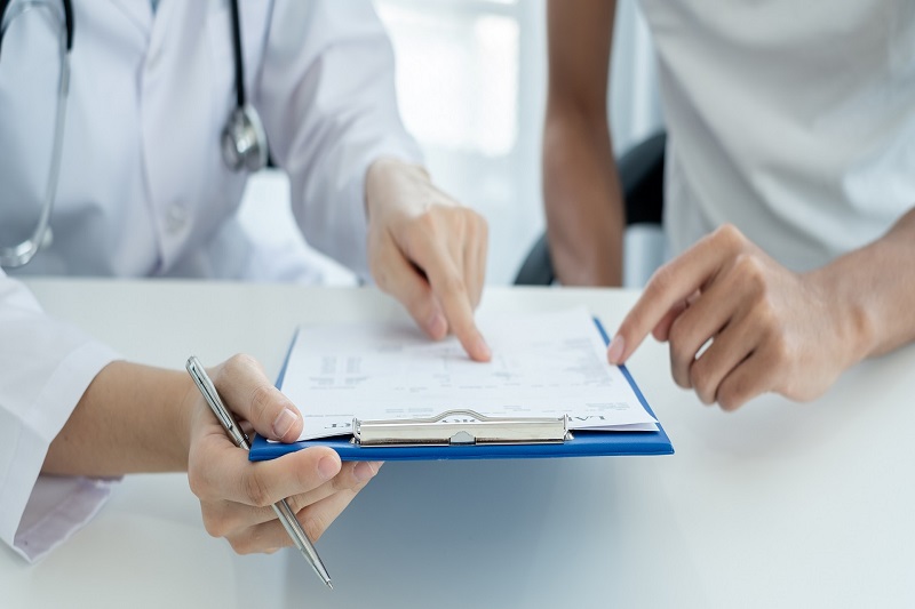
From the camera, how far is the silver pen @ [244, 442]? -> It's 76.4 cm away.
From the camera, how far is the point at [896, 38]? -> It's 118.3 cm away.
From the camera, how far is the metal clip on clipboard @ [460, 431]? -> It's 73.4 cm away.
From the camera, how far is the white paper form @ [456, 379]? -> It's 89.1 cm away.
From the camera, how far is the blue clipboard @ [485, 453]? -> It's 73.3 cm away.
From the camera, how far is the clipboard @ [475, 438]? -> It's 73.5 cm away.
